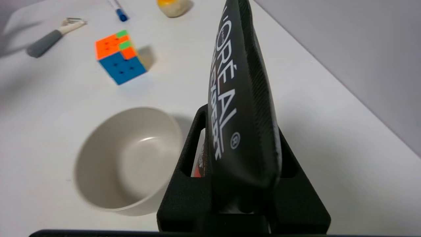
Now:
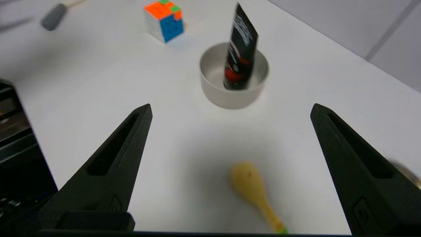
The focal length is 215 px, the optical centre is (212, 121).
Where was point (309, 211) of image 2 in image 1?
out of view
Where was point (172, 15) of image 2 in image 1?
[119, 54]
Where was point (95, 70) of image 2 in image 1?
[35, 110]
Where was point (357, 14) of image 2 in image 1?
[417, 81]
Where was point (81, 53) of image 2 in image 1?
[38, 87]
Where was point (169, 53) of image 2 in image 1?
[117, 99]
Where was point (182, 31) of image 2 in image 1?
[145, 71]
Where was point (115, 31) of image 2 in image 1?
[84, 64]
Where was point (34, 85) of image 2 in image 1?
out of view
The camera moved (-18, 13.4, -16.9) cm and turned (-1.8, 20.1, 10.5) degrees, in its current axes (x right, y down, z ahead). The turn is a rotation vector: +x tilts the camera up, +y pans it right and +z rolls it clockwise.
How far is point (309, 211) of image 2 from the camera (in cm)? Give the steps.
Match in image 1: out of view, so can't triangulate
Depth by eye ≈ 29.1 cm
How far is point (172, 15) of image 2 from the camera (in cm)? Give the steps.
Match in image 1: (119, 54)
Lens distortion: small
Corrected for the turn = (119, 54) rotated by (1.8, -20.1, -10.5) degrees = (-10, 58)
Parallax in x = -10 − 172 = -182 px
Pixels from centre = -10 − 212 = -222 px
Depth = (focal length × move right − pixels from centre × move ahead) / parallax = (215 × (-18) − (-222) × (-16.9)) / (-182) = (-3870 − 3751.8) / (-182) = -7621.8 / (-182) = 41.9 cm
